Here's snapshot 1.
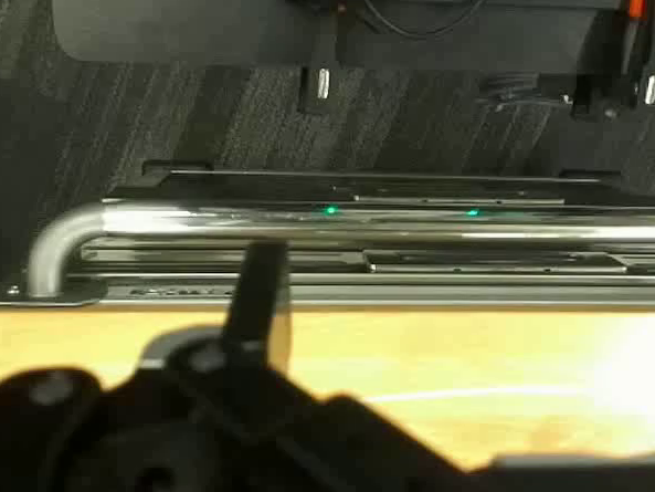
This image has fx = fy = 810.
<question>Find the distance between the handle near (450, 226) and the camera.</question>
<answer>55.6 centimeters</answer>
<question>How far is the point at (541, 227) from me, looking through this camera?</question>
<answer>55.1 centimeters</answer>
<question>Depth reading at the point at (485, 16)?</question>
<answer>57.3 centimeters</answer>
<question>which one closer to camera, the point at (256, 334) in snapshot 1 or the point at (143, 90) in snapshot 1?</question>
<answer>the point at (256, 334) in snapshot 1</answer>
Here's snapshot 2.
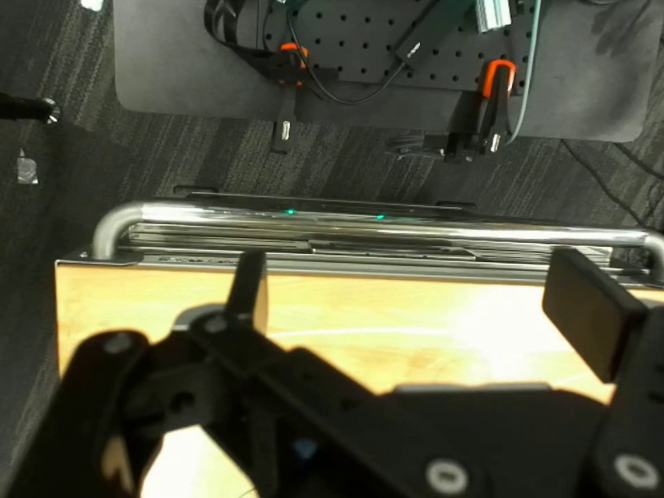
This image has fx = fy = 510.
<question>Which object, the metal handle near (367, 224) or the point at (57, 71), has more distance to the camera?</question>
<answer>the point at (57, 71)</answer>
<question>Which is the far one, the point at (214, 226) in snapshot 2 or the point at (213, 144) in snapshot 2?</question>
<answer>the point at (213, 144) in snapshot 2</answer>
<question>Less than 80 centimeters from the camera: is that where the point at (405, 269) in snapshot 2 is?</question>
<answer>yes</answer>
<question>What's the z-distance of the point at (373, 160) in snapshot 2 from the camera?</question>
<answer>135.9 centimeters</answer>
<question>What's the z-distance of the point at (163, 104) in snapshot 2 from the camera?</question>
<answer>54.0 centimeters</answer>
